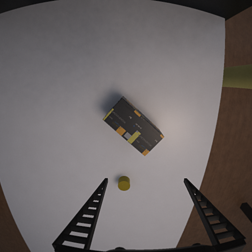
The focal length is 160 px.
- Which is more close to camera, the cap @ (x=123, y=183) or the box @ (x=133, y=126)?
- The box is closest.
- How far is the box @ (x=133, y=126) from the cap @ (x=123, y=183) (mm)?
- Roughly 179 millimeters.
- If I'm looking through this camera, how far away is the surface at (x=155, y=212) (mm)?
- 492 millimeters.
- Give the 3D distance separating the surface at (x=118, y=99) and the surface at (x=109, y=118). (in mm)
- Estimated: 76 millimeters.
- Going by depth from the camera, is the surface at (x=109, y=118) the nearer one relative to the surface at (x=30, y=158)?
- Yes
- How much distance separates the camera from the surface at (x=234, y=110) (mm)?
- About 1088 millimeters from the camera.
